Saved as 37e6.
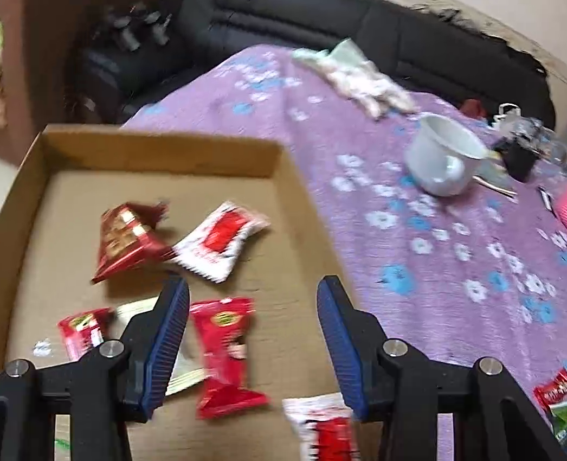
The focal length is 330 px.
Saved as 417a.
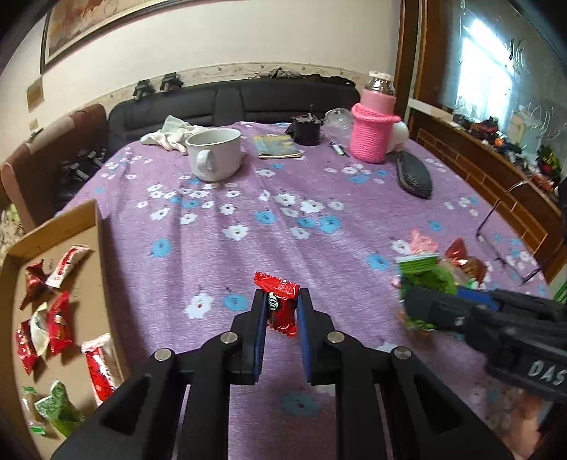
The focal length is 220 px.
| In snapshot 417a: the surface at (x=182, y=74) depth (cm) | 109 |
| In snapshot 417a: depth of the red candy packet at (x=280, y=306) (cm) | 11 |
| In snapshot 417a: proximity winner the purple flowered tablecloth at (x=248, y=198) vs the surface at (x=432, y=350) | surface at (x=432, y=350) |
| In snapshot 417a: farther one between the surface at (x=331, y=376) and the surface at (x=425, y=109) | surface at (x=425, y=109) |
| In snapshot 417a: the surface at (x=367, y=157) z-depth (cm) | 39 |
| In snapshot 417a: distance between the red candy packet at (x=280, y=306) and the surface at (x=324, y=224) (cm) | 15 |
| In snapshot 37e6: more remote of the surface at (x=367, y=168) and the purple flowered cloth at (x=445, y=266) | surface at (x=367, y=168) |
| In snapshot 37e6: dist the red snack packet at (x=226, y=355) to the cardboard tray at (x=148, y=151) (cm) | 17 |
